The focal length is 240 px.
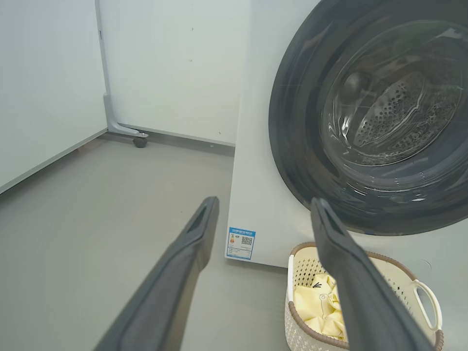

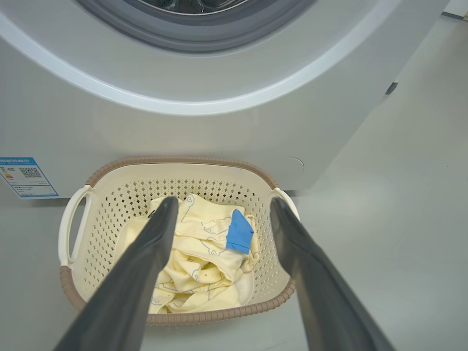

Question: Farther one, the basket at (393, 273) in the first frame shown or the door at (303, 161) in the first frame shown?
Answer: The basket

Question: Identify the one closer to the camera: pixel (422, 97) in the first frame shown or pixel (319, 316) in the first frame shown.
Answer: Pixel (422, 97) in the first frame shown

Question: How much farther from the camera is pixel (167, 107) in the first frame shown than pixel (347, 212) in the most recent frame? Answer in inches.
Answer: 21.9 inches

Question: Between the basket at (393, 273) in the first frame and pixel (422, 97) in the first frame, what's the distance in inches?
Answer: Roughly 15.6 inches

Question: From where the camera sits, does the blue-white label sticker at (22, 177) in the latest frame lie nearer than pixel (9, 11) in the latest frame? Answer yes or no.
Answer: No

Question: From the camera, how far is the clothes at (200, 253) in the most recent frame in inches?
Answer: Roughly 13.8 inches

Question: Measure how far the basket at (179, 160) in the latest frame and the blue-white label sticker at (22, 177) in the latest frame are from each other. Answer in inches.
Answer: Roughly 10.0 inches

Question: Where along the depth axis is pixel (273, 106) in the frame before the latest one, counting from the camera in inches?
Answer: Roughly 15.6 inches

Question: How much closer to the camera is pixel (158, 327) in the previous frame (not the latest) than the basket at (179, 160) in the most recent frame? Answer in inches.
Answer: 12.9 inches

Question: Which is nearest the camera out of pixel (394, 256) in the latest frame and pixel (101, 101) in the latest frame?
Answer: Pixel (101, 101) in the latest frame

